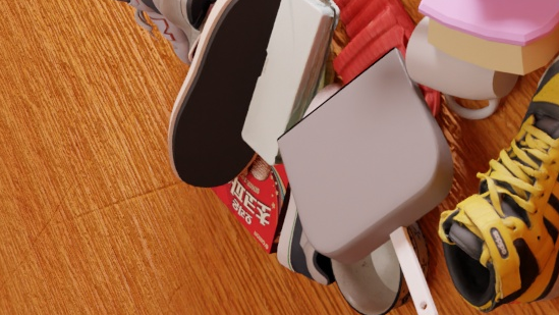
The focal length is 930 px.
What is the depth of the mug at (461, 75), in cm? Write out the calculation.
Edges: (407, 44), (499, 103)
True size across the line of sight: about 10.3 cm
Size in pixels = sqrt((499 - 407)^2 + (103 - 44)^2) = 109 px
Distance from the camera = focal length * true size / size in pixels = 930 * 10.3 / 109 = 87.9 cm
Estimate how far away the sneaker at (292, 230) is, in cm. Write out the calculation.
Edges: (325, 86), (320, 284)
True size across the line of sight: about 21.8 cm
Size in pixels = sqrt((325 - 320)^2 + (284 - 86)^2) = 198 px
Distance from the camera = focal length * true size / size in pixels = 930 * 21.8 / 198 = 102.4 cm
